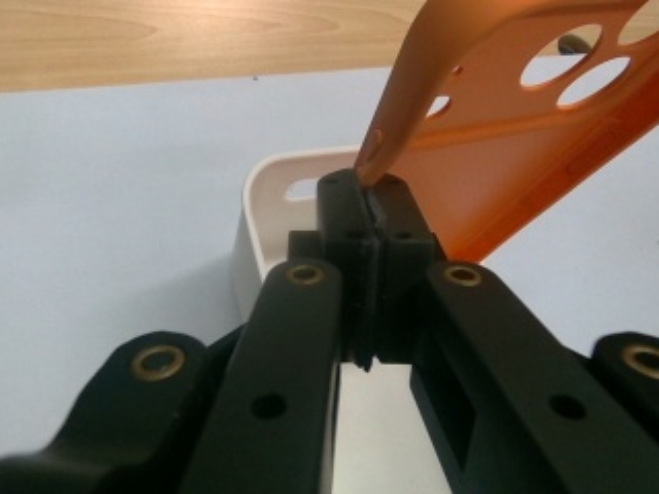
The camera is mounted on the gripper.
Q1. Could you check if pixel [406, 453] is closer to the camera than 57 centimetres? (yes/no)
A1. Yes

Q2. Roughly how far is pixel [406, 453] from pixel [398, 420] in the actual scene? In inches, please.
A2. I'd say 0.7 inches.

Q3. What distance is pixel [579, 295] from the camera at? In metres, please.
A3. 0.326 metres.

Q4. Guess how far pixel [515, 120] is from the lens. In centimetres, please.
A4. 12.2 centimetres.

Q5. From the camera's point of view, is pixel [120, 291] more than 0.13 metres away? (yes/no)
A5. Yes

